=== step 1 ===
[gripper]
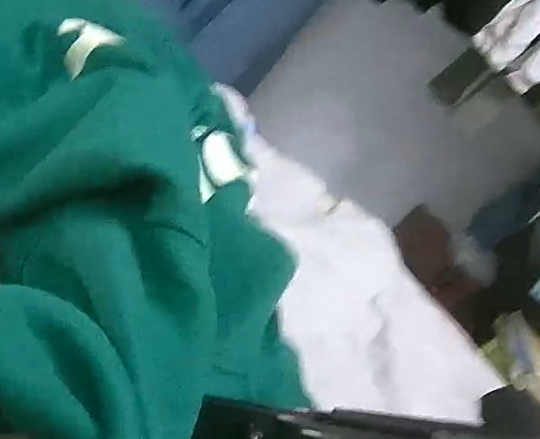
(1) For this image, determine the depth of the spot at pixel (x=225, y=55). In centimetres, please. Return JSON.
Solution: {"estimate_cm": 167}
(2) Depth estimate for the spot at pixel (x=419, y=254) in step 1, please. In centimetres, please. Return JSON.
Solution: {"estimate_cm": 238}
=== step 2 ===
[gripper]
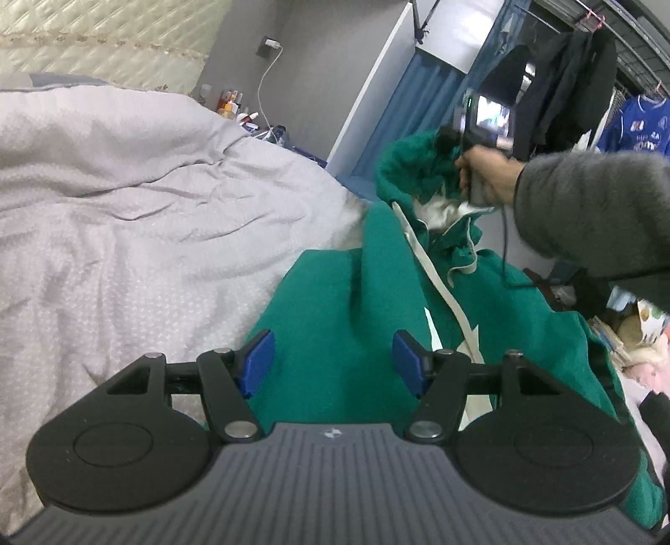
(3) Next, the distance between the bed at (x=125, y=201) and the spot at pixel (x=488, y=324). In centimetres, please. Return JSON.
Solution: {"estimate_cm": 46}
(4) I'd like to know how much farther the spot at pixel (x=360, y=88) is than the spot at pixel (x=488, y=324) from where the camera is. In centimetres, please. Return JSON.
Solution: {"estimate_cm": 76}
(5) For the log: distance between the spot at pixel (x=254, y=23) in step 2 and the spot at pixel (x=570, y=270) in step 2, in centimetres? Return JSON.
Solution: {"estimate_cm": 241}
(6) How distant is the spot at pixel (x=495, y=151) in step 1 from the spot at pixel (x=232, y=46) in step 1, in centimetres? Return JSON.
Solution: {"estimate_cm": 137}
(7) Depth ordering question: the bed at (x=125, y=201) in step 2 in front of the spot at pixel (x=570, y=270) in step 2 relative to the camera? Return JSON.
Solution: {"estimate": true}
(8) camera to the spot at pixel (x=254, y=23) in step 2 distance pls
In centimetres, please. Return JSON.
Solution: {"estimate_cm": 88}
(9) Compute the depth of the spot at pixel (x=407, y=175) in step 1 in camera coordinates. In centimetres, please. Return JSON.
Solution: {"estimate_cm": 256}
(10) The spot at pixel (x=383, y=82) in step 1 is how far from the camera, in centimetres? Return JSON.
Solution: {"estimate_cm": 239}
